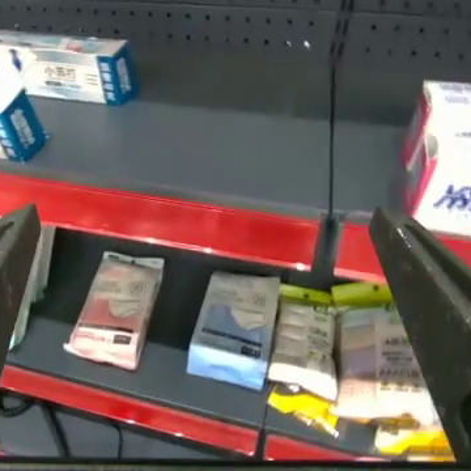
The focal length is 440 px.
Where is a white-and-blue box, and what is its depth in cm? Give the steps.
Location: (237, 319)
Endpoints: (224, 381), (243, 275)
Size in pixels = √((243 - 224)² + (381 - 275)²) = 108 px
Actual size ≈ 18.3 cm
Distance from the camera = focal length · actual size / size in pixels = 440 · 18.3 / 108 = 74.6 cm
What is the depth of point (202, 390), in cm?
65.2
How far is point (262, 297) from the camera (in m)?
0.722
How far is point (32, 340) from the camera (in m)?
0.725
